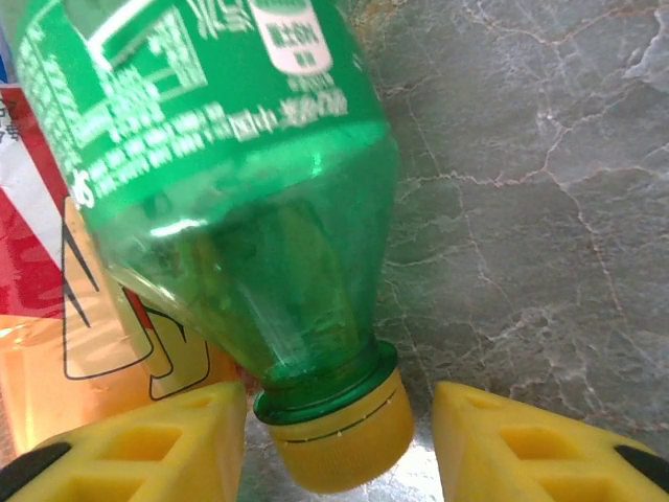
what depth is the green bottle located at (230, 157) at
Roughly is fine.
Roughly 0.06 m.
Please compute the straight-line distance between the green bottle located at (230, 157) and the orange bottle located at (63, 397). Roughly is fine.
I'd say 0.06 m.
If I'm looking through this camera, how far away is the surface at (431, 202)? Roughly is fine.
It's roughly 0.10 m from the lens.
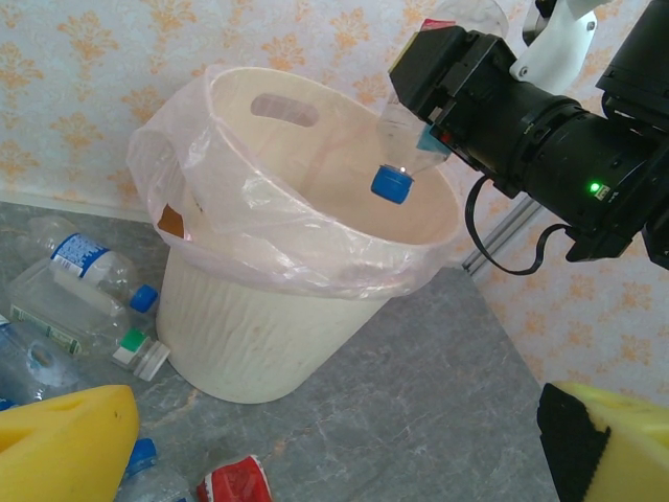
what depth is the blue cap located at (392, 185) at
Roughly is fine.
Roughly 0.33 m.
Please compute the straight-line distance between the large round cream plastic bin located at (251, 314) and the blue cap located at (392, 185). Roughly is fine.
I'd say 0.16 m.
If I'm looking through this camera, how far away is the surface at (298, 304)? Roughly is fine.
It's roughly 0.34 m from the lens.
